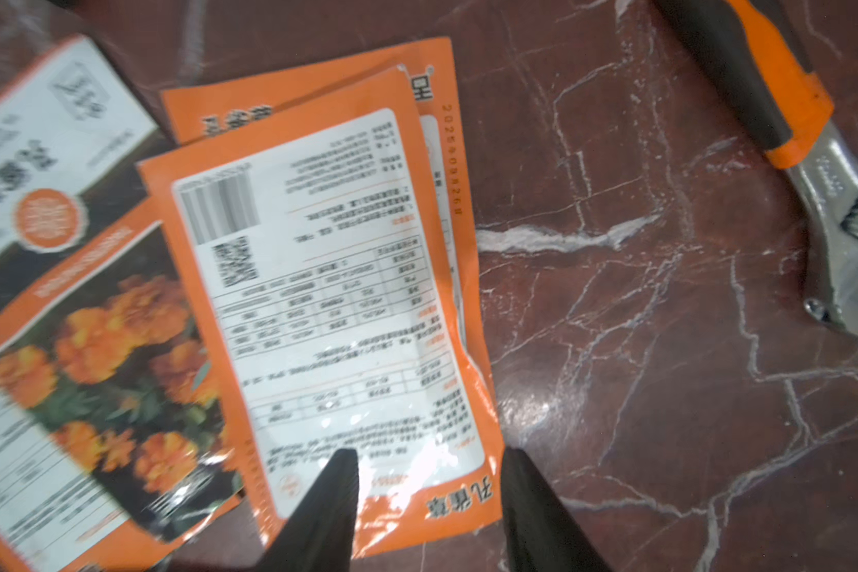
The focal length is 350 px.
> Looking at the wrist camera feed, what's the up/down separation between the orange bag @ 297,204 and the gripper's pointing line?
Up 4.8 centimetres
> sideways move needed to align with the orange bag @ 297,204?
Left 5.3 centimetres
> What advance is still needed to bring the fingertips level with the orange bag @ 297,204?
Roughly 7.2 centimetres
